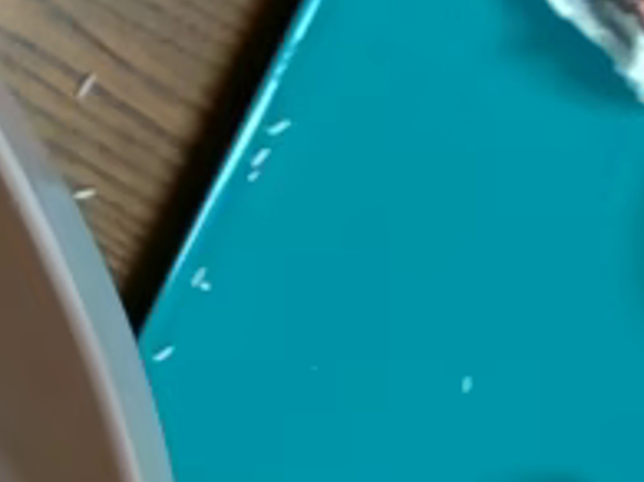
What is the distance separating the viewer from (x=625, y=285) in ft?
1.305

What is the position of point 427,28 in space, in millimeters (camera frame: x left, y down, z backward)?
(-29, -60, -315)

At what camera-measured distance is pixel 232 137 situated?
281 mm

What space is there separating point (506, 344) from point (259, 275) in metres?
0.106

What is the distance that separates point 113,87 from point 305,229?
72 millimetres

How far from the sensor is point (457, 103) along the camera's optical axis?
328mm

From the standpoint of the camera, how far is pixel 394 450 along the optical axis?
1.168 ft

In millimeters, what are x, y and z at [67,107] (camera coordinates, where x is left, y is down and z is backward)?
(63, -33, -262)

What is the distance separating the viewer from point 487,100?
1.100ft

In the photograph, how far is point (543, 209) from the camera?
36.2 centimetres

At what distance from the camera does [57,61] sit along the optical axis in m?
0.257

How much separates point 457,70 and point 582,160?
65 mm

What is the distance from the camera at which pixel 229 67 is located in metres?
0.286

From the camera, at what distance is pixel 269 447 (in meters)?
0.325

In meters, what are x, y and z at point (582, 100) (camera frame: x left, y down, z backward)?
(-0.081, -0.044, -0.358)

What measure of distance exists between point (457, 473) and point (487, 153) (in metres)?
0.113
